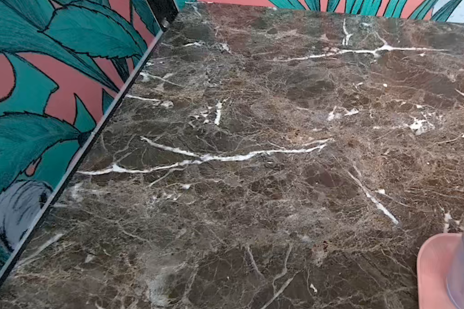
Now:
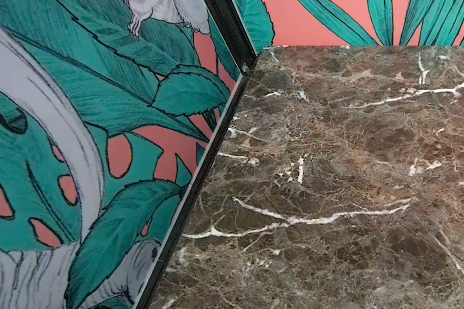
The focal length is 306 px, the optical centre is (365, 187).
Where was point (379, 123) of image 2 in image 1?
[301, 75]
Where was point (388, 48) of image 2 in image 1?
[315, 12]
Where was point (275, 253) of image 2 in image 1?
[185, 187]
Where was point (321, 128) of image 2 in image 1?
[242, 77]
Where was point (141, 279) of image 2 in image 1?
[23, 225]
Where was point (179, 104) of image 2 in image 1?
[81, 41]
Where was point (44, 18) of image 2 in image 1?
out of view
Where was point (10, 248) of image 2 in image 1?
out of view
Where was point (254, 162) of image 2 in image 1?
[167, 104]
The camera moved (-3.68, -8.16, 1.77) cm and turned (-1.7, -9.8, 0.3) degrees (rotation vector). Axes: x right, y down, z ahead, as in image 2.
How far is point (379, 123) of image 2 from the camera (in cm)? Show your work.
Same point in image 1: (301, 75)
Lens distortion: small, but non-square pixels can throw off triangulation
Depth ≈ 44.0 cm
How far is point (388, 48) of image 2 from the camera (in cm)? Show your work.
Same point in image 1: (315, 12)
Lens distortion: small, but non-square pixels can throw off triangulation
Depth ≈ 51.8 cm
